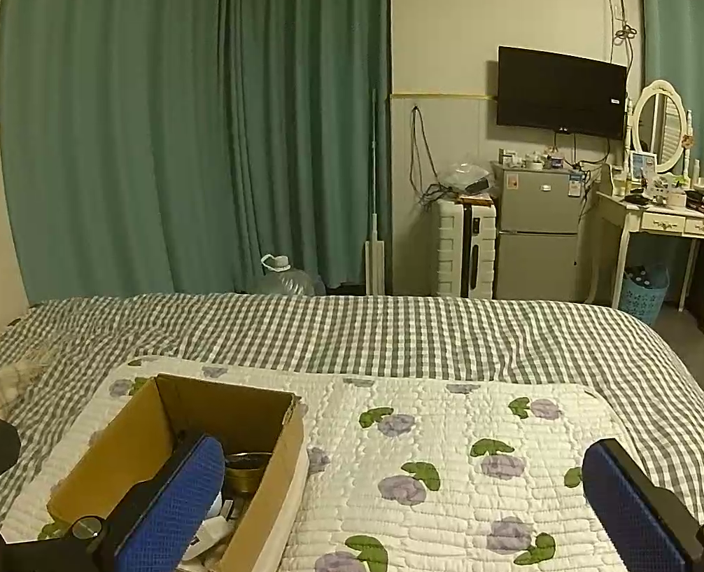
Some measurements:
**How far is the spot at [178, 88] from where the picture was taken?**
172.1 cm

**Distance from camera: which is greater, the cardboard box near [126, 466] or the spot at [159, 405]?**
the spot at [159, 405]

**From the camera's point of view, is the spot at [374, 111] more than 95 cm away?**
yes

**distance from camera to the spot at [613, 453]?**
8.7 cm

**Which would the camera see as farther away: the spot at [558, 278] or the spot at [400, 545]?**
the spot at [558, 278]

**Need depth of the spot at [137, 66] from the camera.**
138.7 cm

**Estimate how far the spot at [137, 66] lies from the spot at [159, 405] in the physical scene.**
150.1 cm

